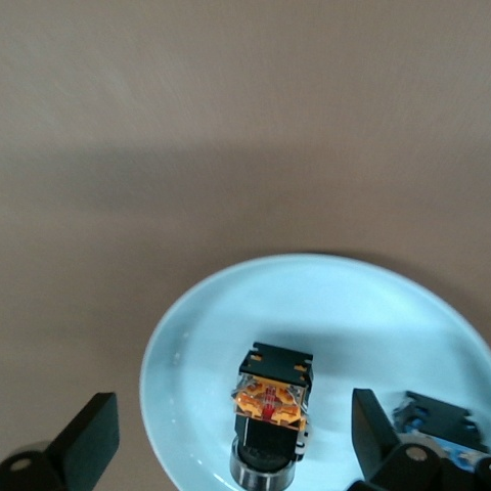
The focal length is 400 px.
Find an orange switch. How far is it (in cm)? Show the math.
Location: (274, 404)
Edge pixels: (235, 415), (306, 421)
Span in pixels = √((306 − 235)² + (421 − 415)²) = 71 px
True span ≈ 3.4 cm
Distance = focal length × true span ÷ span in pixels = 400 × 3.4 ÷ 71 = 19.2 cm
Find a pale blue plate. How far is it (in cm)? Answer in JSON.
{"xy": [343, 307], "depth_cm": 19.3}
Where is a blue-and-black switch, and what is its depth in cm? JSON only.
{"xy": [438, 418], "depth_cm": 18.4}
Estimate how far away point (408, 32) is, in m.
0.16
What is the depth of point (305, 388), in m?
0.18
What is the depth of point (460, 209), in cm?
17.2
